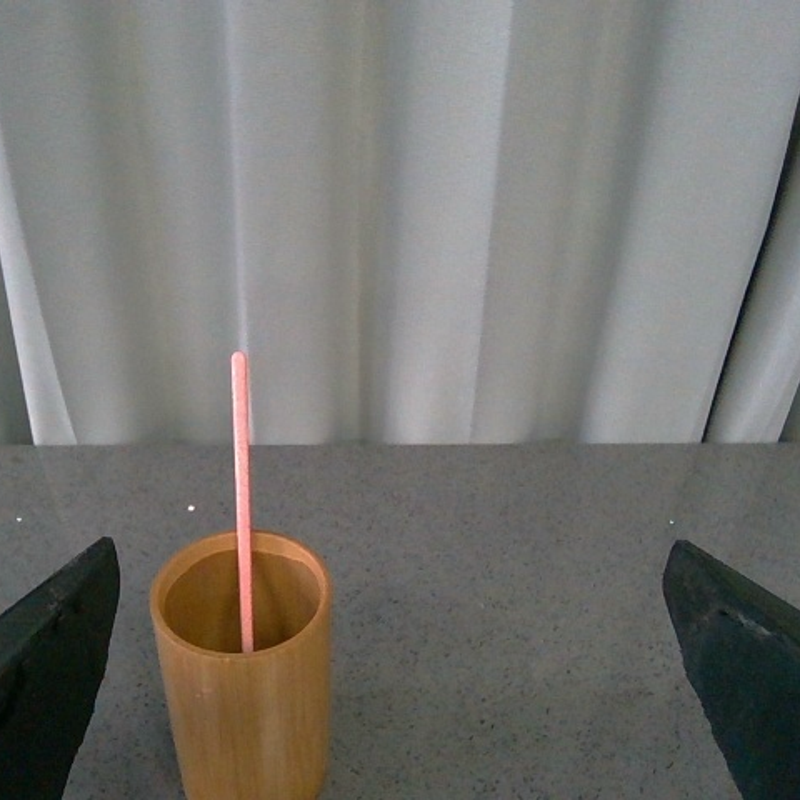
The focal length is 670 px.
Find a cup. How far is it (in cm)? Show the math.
Position in the image: (247, 712)
Edge pixels: (160, 665), (329, 665)
Apparent size = 329 - 160 = 169 px
Physical size ≈ 7.4 cm
Depth = focal length * physical size / apparent size = 670 * 7.4 / 169 = 29.3 cm
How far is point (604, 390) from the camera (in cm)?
62.9
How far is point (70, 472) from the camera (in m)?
0.598
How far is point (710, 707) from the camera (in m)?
0.090
